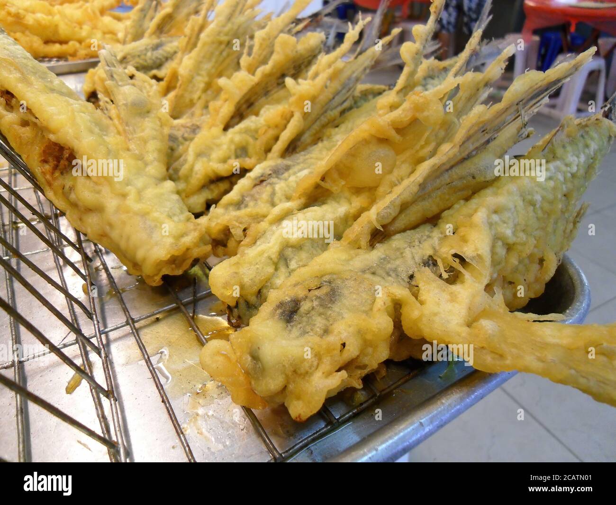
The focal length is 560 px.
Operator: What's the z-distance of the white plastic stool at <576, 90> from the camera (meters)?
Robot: 2.379 metres
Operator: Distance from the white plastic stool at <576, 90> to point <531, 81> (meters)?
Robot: 1.739 metres
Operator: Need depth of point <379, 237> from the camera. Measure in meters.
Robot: 0.903 metres
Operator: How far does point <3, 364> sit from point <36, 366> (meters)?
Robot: 0.051 metres
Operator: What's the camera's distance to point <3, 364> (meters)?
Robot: 0.880 metres
